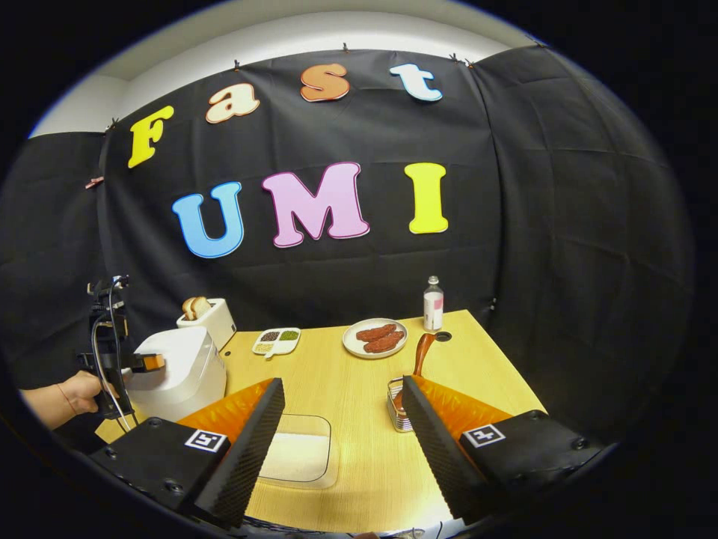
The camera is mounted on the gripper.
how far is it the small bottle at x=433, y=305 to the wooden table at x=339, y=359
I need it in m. 0.326 metres
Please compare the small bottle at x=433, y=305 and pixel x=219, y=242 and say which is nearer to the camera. The small bottle at x=433, y=305 sits closer.
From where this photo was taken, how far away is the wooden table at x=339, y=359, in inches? Estimated at 24.9 inches.
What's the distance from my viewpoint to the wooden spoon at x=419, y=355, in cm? Looks like 41.5 centimetres.
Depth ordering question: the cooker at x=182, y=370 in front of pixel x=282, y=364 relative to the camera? yes
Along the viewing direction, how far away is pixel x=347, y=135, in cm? About 76.0 centimetres from the camera.
